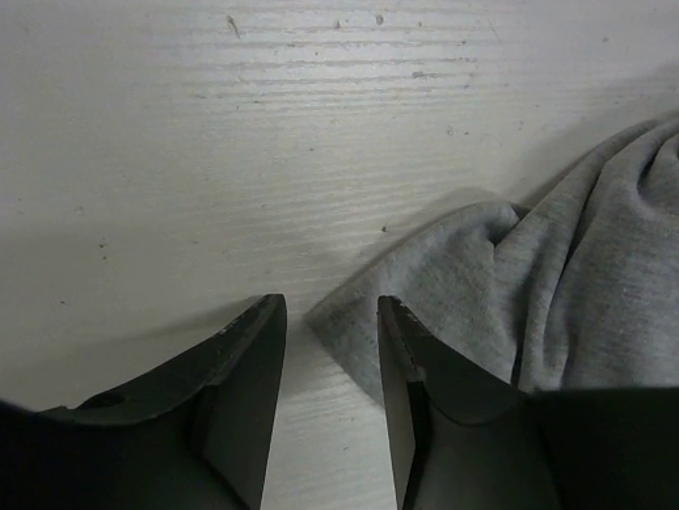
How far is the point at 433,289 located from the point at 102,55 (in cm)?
11.3

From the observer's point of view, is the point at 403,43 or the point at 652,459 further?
the point at 403,43

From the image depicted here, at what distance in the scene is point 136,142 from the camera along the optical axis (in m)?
0.134

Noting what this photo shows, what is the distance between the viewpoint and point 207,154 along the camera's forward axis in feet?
0.461

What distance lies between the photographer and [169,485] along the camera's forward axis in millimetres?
62

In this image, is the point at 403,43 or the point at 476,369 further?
the point at 403,43

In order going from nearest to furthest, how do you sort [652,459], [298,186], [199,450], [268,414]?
1. [652,459]
2. [199,450]
3. [268,414]
4. [298,186]

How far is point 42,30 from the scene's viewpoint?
0.406ft

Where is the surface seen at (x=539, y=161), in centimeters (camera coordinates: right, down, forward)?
(7.0, -3.2, 17.6)

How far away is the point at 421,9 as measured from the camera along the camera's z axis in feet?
0.506

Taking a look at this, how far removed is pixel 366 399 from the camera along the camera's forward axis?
0.169m

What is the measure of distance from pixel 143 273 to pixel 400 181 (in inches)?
3.18

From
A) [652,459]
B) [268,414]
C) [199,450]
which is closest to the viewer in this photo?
[652,459]

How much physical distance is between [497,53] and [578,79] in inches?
1.36

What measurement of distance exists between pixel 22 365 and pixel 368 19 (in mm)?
136

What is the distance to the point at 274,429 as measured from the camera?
161 mm

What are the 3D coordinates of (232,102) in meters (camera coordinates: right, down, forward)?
(-0.029, -0.042, 0.141)

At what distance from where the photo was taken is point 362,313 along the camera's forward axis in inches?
6.25

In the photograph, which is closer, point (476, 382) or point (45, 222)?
point (476, 382)

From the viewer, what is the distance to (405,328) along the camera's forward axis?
0.113 meters

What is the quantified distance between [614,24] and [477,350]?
125 millimetres

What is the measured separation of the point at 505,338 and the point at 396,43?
0.098 metres

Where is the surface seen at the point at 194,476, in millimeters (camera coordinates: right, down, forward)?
(-20, 31, 71)
